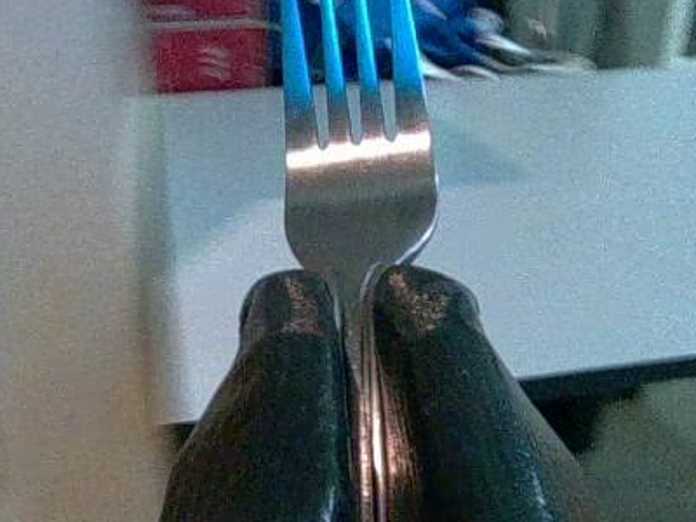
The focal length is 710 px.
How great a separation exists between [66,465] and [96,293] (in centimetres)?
13.5

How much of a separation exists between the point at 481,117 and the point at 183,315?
1.843 feet

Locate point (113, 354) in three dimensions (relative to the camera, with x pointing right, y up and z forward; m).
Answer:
(-0.142, -0.056, 0.422)

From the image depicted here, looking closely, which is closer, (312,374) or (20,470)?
(312,374)

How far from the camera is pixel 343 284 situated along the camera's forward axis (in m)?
0.110

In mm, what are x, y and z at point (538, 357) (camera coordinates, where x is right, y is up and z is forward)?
(98, -50, 376)

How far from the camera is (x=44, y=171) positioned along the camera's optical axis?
0.361 metres

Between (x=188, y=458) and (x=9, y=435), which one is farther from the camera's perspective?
(x=9, y=435)

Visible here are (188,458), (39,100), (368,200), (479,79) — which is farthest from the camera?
(479,79)

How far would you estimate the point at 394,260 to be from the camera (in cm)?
11.2

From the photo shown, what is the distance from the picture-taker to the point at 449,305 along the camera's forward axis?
0.276 ft

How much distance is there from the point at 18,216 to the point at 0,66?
80 millimetres

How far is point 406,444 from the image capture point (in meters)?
0.068

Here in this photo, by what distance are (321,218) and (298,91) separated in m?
0.028

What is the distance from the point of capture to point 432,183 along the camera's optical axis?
11.9 centimetres

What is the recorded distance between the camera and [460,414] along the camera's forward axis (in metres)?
0.066

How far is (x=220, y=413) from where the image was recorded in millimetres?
69
